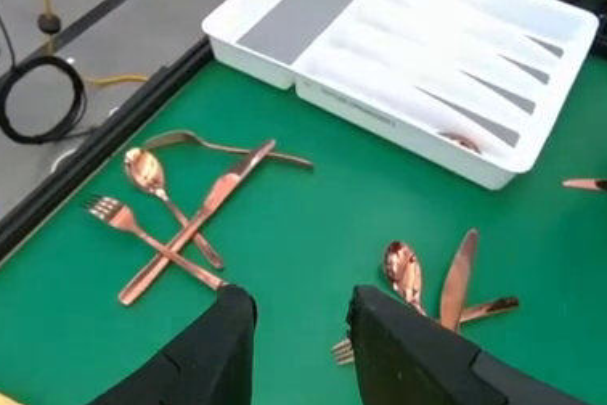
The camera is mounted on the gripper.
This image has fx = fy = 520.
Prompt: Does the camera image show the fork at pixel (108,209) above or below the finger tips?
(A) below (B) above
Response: (B) above

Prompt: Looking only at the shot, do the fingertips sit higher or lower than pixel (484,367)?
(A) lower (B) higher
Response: (B) higher

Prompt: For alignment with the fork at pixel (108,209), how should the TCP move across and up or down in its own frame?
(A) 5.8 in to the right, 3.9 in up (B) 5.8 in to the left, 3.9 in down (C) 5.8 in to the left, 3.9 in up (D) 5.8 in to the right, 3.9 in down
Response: (B) 5.8 in to the left, 3.9 in down

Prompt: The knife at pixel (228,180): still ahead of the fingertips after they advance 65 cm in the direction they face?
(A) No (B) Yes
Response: (A) No

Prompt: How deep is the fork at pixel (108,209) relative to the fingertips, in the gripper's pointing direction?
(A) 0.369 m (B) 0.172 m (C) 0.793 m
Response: (A) 0.369 m

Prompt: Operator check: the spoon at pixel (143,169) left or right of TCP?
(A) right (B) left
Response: (B) left

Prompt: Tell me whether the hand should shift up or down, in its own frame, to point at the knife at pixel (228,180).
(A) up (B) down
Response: (B) down

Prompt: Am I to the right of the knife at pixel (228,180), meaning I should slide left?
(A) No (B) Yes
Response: (B) Yes

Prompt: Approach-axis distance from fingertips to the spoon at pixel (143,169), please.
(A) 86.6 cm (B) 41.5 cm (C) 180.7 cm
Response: (B) 41.5 cm

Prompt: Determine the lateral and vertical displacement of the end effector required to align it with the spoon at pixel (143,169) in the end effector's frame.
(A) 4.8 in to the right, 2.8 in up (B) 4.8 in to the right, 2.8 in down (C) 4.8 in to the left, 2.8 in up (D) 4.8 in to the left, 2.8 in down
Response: (D) 4.8 in to the left, 2.8 in down

